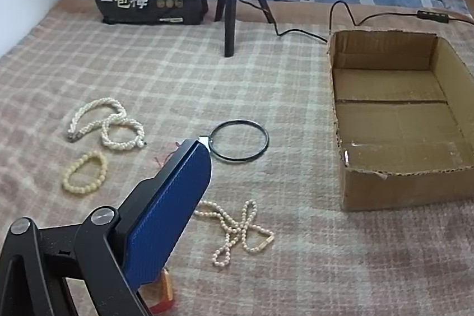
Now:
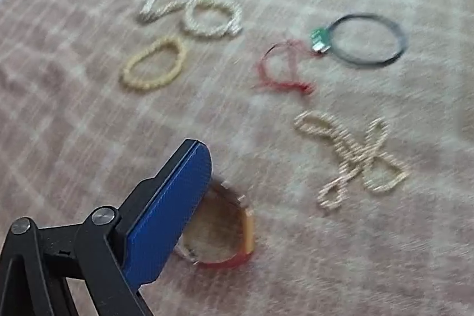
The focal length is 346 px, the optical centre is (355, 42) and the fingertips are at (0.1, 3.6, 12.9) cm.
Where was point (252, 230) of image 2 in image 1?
[171, 286]
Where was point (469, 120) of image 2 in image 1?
[322, 192]
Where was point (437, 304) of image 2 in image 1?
out of view
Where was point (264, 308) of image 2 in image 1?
out of view
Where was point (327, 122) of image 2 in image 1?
[213, 207]
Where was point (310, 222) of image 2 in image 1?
[209, 277]
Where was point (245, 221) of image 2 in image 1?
[165, 280]
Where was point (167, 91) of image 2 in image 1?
[98, 194]
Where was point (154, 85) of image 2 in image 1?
[88, 190]
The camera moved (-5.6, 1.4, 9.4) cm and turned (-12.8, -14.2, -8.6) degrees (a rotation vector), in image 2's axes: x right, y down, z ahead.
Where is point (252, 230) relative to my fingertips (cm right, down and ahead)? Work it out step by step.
Same point in image 1: (171, 286)
Lens distortion: too large to triangulate
Depth: about 17.7 cm
Right of the camera: about -6.1 cm
Down from the camera: about 11.2 cm
Offset = (right, down, depth) - fingertips = (-6.1, 11.2, 17.7) - (0.1, 3.6, 12.9) = (-6.2, 7.6, 4.8) cm
Between the fingers? no
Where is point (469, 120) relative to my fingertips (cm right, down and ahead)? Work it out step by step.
Same point in image 1: (322, 192)
Lens distortion: too large to triangulate
Depth: about 25.2 cm
Right of the camera: about 8.8 cm
Down from the camera: about 6.1 cm
Offset = (right, down, depth) - fingertips = (8.8, 6.1, 25.2) - (0.1, 3.6, 12.9) = (8.7, 2.5, 12.3) cm
Between the fingers? no
